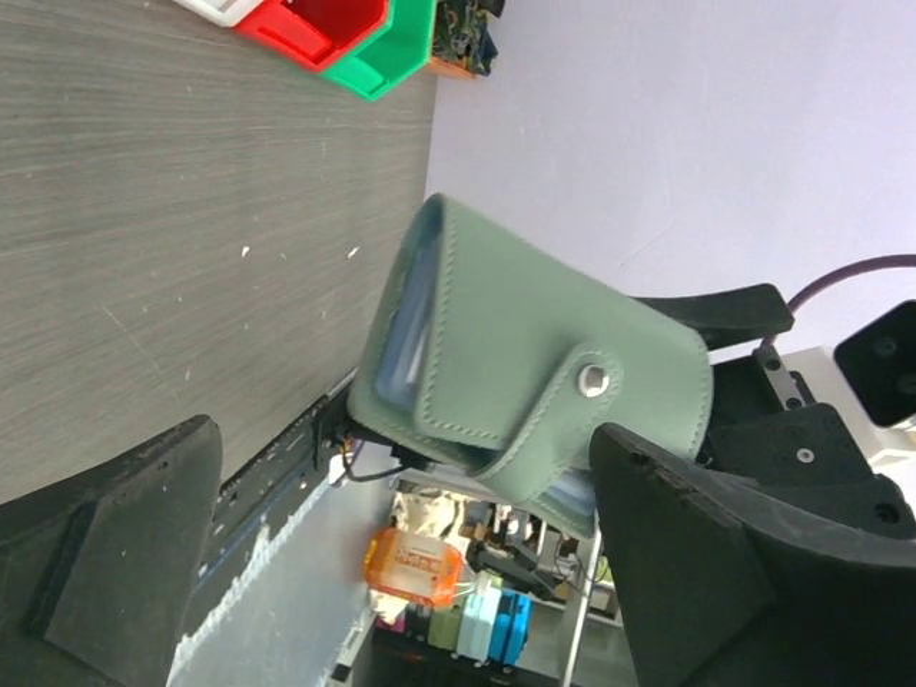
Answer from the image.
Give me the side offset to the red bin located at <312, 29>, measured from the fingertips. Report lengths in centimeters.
Just about 6.4 cm left.
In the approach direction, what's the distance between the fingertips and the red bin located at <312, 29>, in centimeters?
The red bin located at <312, 29> is 34.8 cm ahead.
